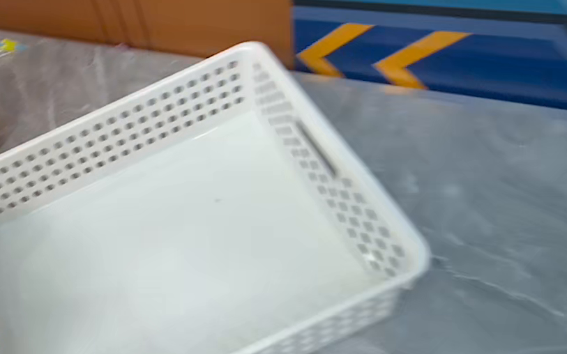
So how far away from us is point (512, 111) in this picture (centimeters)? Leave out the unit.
52.1
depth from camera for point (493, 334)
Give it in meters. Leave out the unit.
0.399
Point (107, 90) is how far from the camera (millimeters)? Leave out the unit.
576
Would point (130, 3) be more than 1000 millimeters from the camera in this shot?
no
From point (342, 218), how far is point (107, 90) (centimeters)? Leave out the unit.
34.0
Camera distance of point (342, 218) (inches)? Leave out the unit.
17.0
